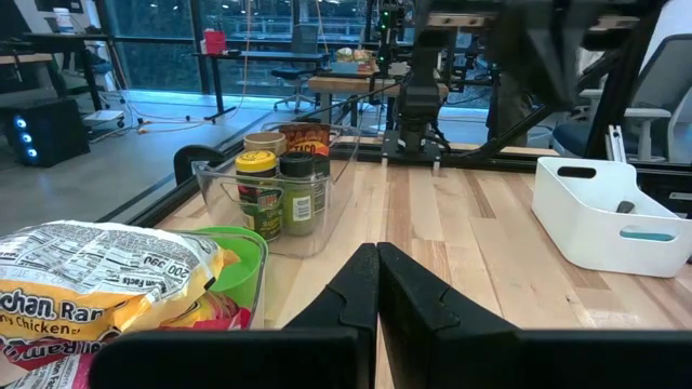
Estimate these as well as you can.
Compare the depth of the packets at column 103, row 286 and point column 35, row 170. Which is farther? Point column 35, row 170.
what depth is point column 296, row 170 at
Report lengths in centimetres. 44.0 centimetres.
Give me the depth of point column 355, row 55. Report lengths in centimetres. 227.7 centimetres.
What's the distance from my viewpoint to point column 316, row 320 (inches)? 2.4 inches.
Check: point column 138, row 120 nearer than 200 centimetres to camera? No.
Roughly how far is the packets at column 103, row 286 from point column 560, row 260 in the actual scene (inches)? 18.7 inches.
